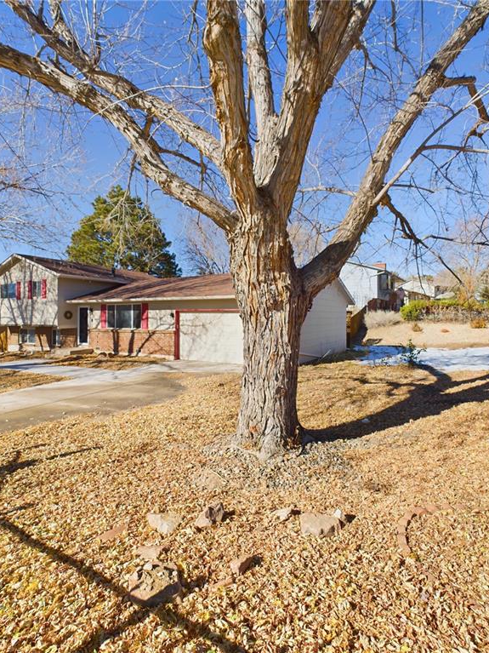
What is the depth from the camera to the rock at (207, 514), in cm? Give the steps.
Edges: (193, 524), (224, 509)
Actual span parallel to the image plane ≈ 27.9 cm
Span in the image = √((224 - 193)² + (524 - 509)²) = 34 px
Focal length ≈ 370 px
Distance = focal length · actual span / span in the image = 370 · 27.9 / 34 = 303.6 cm
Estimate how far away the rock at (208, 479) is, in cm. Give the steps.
Edges: (194, 481), (225, 481)
Actual span parallel to the image plane ≈ 30.7 cm
Span in the image = 225 - 194 = 31 px
Distance = focal length · actual span / span in the image = 370 · 30.7 / 31 = 366.4 cm
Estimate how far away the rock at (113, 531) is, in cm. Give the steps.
Edges: (101, 540), (127, 524)
Actual span parallel to the image plane ≈ 23.9 cm
Span in the image = √((127 - 101)² + (540 - 524)²) = 31 px
Distance = focal length · actual span / span in the image = 370 · 23.9 / 31 = 285.3 cm
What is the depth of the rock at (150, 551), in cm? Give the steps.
Edges: (135, 552), (165, 552)
Actual span parallel to the image plane ≈ 20.9 cm
Span in the image = 165 - 135 = 30 px
Distance = focal length · actual span / span in the image = 370 · 20.9 / 30 = 257.8 cm
